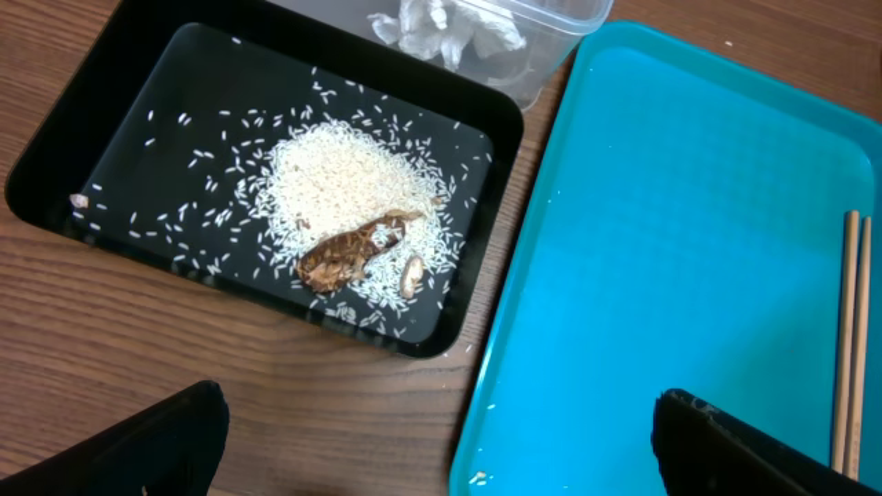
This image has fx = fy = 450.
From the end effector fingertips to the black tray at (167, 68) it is 13.0 in.
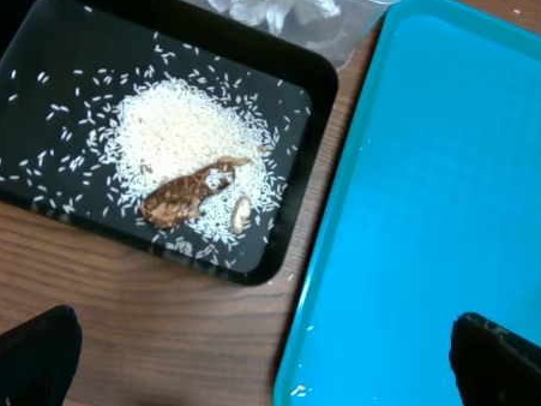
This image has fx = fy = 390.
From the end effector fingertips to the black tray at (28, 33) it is 13.0 in.
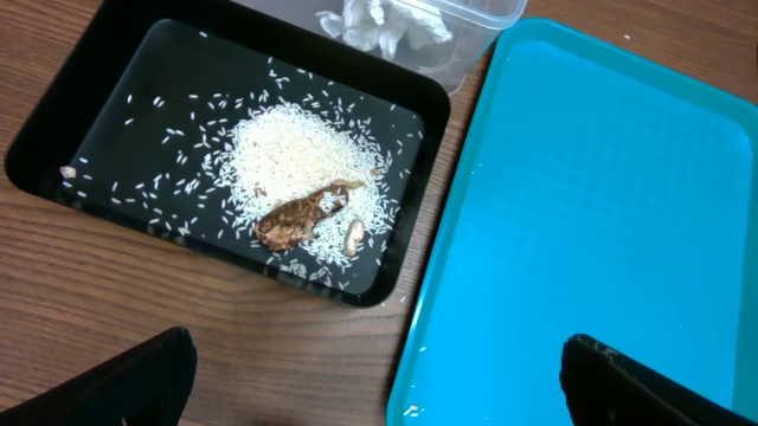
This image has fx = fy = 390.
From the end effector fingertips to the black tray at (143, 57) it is 13.0 in.
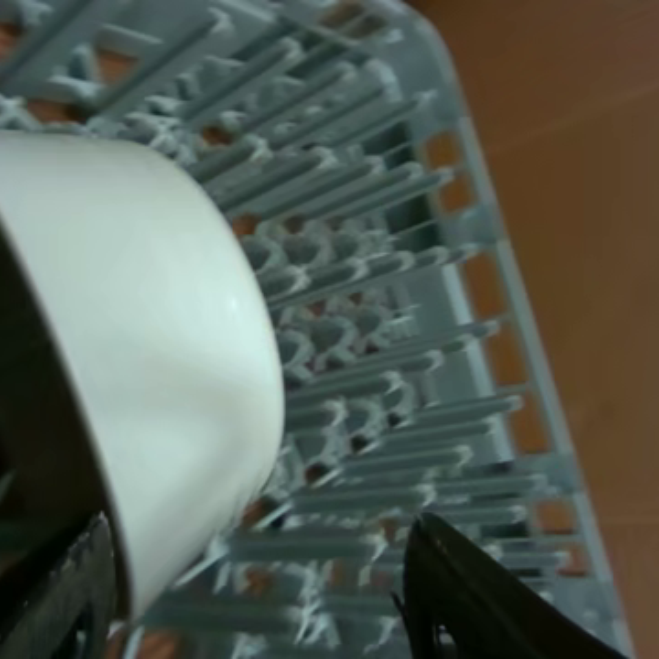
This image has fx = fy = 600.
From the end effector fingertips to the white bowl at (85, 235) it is 2.4 in.
